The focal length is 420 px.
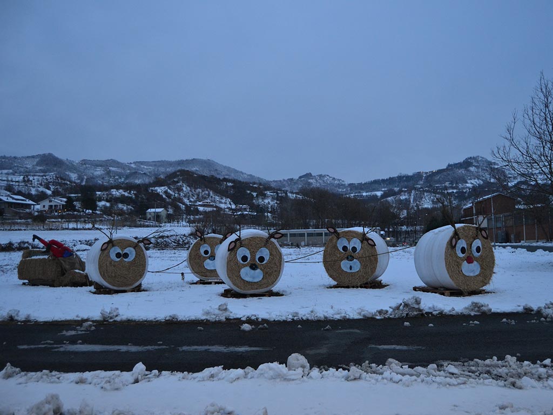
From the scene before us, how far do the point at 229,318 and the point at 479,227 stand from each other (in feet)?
25.9

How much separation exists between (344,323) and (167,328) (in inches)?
146

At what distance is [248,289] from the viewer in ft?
41.1

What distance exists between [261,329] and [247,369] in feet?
10.2

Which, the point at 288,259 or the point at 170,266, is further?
the point at 288,259

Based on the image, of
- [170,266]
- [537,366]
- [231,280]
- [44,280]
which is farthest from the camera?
[170,266]

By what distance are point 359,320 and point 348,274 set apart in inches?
195

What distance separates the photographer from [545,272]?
56.2 ft

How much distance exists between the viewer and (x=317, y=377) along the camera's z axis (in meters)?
5.16

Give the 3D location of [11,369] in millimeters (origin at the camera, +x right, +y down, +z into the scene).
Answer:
(-3423, 2093, 5453)

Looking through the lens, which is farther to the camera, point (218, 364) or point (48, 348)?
point (48, 348)

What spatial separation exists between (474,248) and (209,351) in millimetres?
8837

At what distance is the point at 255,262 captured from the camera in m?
12.7

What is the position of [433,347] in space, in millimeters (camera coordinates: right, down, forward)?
(2479, 2215, 6684)

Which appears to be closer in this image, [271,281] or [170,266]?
[271,281]

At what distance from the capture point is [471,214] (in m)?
59.1

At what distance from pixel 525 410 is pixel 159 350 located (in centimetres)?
515

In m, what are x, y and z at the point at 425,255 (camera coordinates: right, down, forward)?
(4.40, 1.43, 12.51)

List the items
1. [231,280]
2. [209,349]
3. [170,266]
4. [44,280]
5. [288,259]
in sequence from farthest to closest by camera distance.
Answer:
1. [288,259]
2. [170,266]
3. [44,280]
4. [231,280]
5. [209,349]

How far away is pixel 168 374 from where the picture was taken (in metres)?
5.38

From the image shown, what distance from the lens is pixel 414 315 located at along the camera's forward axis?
31.4ft

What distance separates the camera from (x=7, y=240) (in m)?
37.6

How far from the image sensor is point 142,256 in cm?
1485
